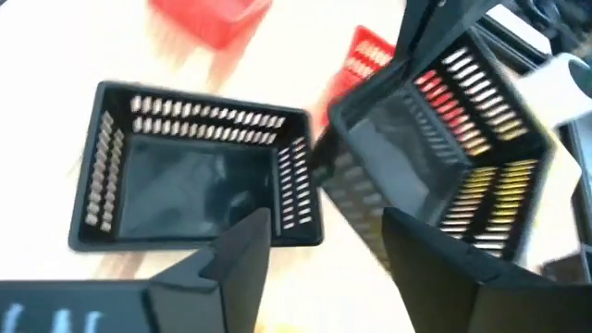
Prompt: With the gripper at the image centre, which of its sides is more likely to bump the black basket @ (194, 160), right or left?
Response: Left.

Prompt: Taking x to grow rightward, would the offset dx = x_object - x_centre for the black basket @ (194, 160) be positive or negative?
Response: Negative.

